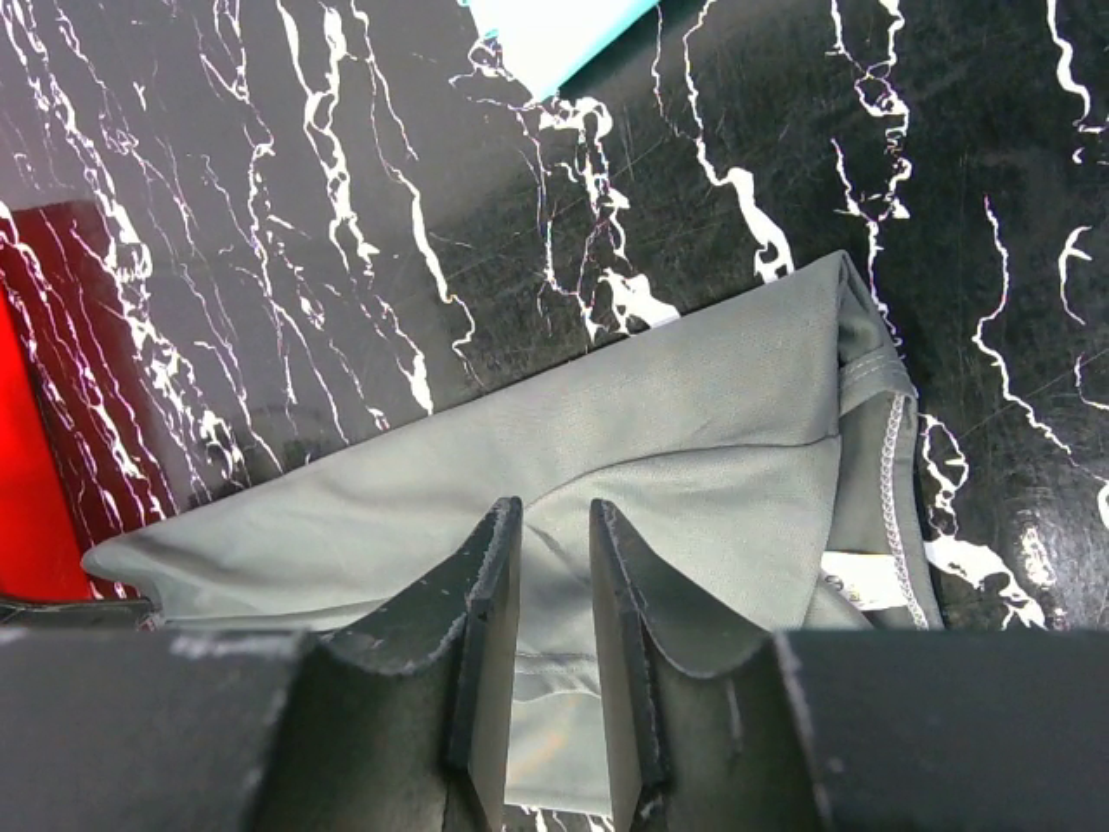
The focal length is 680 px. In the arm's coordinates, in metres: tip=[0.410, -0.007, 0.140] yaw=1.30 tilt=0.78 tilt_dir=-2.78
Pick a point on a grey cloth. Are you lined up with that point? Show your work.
Grey cloth: at (745, 429)
Where the gripper would land, going straight down: (720, 401)
Offset right in the picture ≈ 0.011 m
Offset up in the picture ≈ -0.008 m
Picture right, in the arm's axes = (cos(yaw), sin(yaw)) = (cos(1.30), sin(1.30)) = (0.267, 0.964)
Picture up, in the arm's axes = (-sin(yaw), cos(yaw)) = (-0.964, 0.267)
Move = offset right · picture right + offset up · picture up = 0.011 · (0.267, 0.964) + (-0.008) · (-0.964, 0.267) = (0.011, 0.008) m
Goal = tip + move = (0.410, -0.007) + (0.011, 0.008) = (0.421, 0.001) m
Length of the move = √(0.011² + 0.008²) = 0.014 m
Lined up (within 0.02 m)? 0.014 < 0.02, so yes
